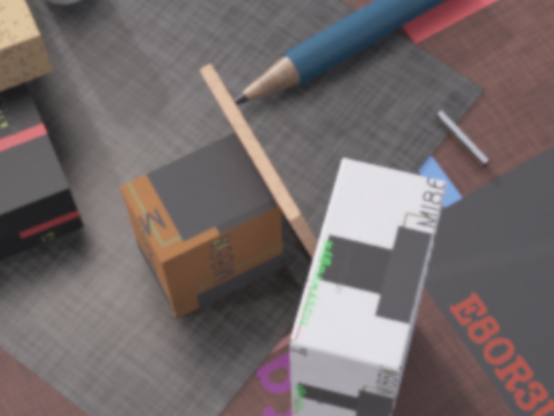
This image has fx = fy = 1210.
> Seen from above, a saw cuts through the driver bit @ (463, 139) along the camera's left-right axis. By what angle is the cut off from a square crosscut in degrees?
35
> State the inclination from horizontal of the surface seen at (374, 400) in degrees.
90
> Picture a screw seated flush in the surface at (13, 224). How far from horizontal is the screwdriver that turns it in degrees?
0
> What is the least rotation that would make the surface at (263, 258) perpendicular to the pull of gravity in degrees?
90
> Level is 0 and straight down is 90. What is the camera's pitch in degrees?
63
